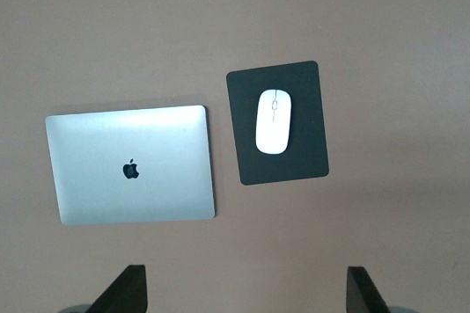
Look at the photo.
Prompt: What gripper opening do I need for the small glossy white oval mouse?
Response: 5.8 cm.

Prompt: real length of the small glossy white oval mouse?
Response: 11.4 cm.

